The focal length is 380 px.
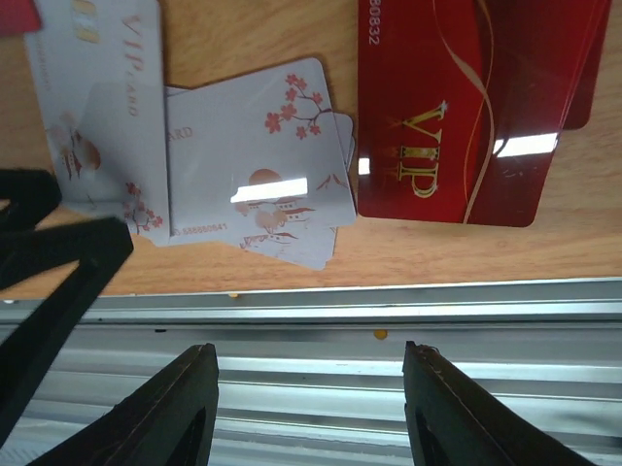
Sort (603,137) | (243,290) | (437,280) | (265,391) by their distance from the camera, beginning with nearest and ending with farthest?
1. (603,137)
2. (437,280)
3. (243,290)
4. (265,391)

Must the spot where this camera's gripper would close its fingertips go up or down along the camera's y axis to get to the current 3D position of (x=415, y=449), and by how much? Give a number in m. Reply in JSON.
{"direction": "down", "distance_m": 0.018}

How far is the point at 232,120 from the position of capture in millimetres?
123

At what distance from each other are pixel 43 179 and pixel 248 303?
100 millimetres

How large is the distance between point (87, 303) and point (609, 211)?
163 millimetres

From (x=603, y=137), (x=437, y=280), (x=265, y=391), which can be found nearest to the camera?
(x=603, y=137)

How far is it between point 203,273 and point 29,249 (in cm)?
6.8

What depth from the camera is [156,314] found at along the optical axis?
202mm

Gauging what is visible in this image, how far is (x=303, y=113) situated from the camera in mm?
116

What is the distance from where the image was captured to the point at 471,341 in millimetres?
152

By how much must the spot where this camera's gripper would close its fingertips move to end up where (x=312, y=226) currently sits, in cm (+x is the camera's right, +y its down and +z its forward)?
(0.1, -3.5, 4.0)

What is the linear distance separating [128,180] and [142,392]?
98mm

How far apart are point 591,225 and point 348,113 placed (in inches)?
3.15

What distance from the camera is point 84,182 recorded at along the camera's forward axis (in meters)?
0.15

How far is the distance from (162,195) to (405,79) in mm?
95

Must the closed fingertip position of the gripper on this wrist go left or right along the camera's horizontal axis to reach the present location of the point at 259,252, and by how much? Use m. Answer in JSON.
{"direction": "left", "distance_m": 0.019}

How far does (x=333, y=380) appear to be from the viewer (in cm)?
17.1

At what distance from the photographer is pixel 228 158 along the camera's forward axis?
130 millimetres

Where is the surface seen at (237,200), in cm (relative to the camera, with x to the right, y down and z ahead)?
(-2.5, -1.1, 13.7)

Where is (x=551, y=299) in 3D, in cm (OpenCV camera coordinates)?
(9.2, 2.6, 14.4)

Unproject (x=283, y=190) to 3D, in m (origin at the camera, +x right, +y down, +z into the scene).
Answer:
(-0.008, -0.013, 0.131)

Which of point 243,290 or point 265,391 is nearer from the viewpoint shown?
point 243,290

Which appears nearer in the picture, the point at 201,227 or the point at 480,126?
the point at 480,126

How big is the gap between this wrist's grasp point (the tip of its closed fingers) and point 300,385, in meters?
0.09

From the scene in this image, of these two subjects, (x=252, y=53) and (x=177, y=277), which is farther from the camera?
(x=177, y=277)

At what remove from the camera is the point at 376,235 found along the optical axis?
0.433ft

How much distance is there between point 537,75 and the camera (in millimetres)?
97
